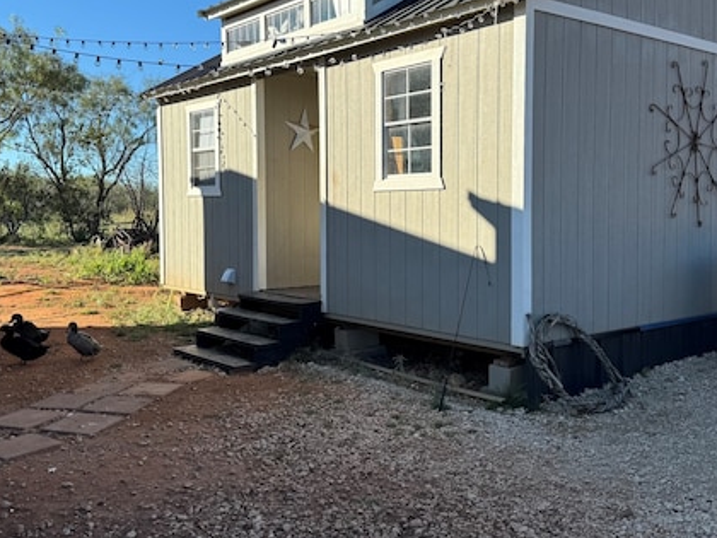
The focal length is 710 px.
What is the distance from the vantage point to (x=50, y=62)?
56.7ft

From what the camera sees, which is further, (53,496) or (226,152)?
(226,152)

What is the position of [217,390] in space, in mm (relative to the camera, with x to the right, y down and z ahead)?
(-1188, 1022, 6098)

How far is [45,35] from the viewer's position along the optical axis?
57.0ft

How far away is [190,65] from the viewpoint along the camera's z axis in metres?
11.4

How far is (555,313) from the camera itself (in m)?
5.73

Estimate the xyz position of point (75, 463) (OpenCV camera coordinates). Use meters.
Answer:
(-1.68, 1.15, 4.32)

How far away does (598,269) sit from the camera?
20.0 ft

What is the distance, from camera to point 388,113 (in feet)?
21.7

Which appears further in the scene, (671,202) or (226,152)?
(226,152)

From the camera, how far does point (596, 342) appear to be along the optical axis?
608 cm

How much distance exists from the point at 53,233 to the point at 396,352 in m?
17.6

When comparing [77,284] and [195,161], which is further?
[77,284]

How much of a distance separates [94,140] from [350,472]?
17846mm

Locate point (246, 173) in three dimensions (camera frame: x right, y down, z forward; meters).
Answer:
(-1.31, -1.13, 8.39)

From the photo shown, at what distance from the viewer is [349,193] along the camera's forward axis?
23.2ft

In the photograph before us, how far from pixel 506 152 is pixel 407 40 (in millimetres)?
1567

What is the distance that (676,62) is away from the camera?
674 centimetres

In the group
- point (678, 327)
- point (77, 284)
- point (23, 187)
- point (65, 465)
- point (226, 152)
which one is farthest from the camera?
point (23, 187)

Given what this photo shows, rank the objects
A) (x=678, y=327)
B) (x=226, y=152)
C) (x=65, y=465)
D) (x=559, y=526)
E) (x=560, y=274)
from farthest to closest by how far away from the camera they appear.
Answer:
1. (x=226, y=152)
2. (x=678, y=327)
3. (x=560, y=274)
4. (x=65, y=465)
5. (x=559, y=526)

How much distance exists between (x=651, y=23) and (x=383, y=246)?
3.23 meters

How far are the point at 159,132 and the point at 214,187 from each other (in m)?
1.59

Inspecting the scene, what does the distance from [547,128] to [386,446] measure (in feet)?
9.14
